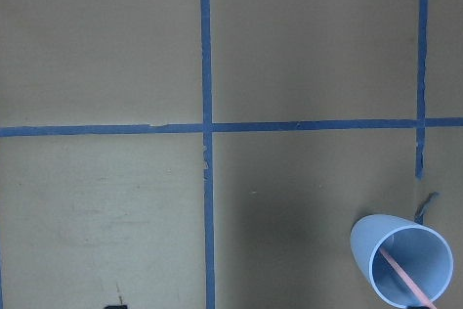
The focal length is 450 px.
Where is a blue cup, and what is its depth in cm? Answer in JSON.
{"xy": [419, 249], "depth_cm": 47.2}
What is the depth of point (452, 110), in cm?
51.3
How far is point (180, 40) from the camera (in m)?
0.498
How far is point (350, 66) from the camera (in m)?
0.506
